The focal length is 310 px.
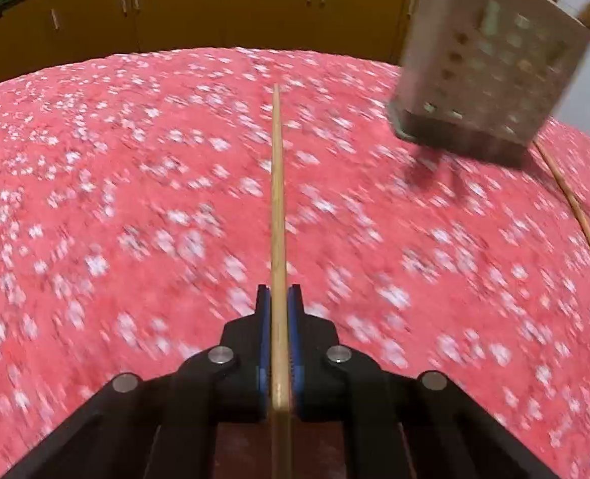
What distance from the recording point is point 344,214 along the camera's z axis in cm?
16.3

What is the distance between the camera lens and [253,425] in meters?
0.102

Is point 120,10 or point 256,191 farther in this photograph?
point 120,10

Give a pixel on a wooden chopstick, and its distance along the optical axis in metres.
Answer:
(279, 213), 0.145 metres

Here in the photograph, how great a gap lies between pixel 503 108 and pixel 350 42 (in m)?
1.204

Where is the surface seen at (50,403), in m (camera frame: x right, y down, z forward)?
(-0.104, 0.075, 0.088)

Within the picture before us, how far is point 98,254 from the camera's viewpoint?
0.133 metres

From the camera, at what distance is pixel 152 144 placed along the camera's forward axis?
0.594ft

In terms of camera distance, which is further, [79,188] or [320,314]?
[79,188]

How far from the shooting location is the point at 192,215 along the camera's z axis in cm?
15.3

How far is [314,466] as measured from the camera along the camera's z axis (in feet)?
0.310

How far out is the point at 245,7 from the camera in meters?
0.955

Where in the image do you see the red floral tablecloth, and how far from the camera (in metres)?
[78,218], 0.143 metres

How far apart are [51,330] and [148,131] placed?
0.477ft

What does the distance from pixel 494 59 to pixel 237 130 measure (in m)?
0.180

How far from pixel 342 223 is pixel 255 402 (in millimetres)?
112

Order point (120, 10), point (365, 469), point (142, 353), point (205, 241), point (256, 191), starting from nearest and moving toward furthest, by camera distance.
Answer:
point (365, 469) < point (142, 353) < point (205, 241) < point (256, 191) < point (120, 10)

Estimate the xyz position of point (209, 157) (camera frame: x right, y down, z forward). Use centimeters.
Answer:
(-5.2, -4.9, 17.9)

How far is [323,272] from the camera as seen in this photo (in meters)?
0.143
